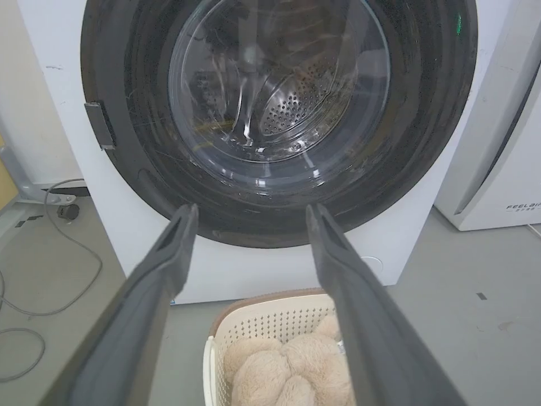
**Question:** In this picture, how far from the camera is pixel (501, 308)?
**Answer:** Around 26.0 in.

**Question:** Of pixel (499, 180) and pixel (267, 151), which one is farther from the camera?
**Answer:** Pixel (499, 180), it's more distant.

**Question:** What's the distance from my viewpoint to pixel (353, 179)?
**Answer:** About 17.7 in from the camera.

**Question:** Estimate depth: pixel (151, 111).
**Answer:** Depth: 14.3 in.

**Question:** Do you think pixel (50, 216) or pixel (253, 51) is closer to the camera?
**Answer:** Pixel (253, 51) is closer to the camera.

